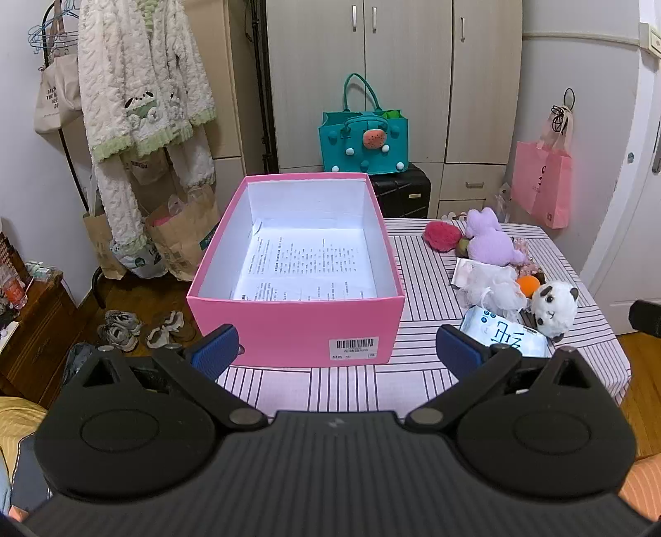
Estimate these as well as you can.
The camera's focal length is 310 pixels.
Query: Any idea how wide the red plush at (441, 236) is (cm)?
Result: The red plush at (441, 236) measures 6.0 centimetres across.
Query: Find the depth of the pink box. Use cm.
Result: The camera sees the pink box at a depth of 46.8 centimetres.
Query: The orange plush at (529, 284) or the red plush at (441, 236), which one's closer?
Result: The nearer to the camera, of the red plush at (441, 236) and the orange plush at (529, 284), is the orange plush.
Query: How far apart, point to point, are the purple plush at (490, 245) and the red plush at (441, 236) (cm)?
Result: The vector from the purple plush at (490, 245) to the red plush at (441, 236) has a length of 8.7 centimetres.
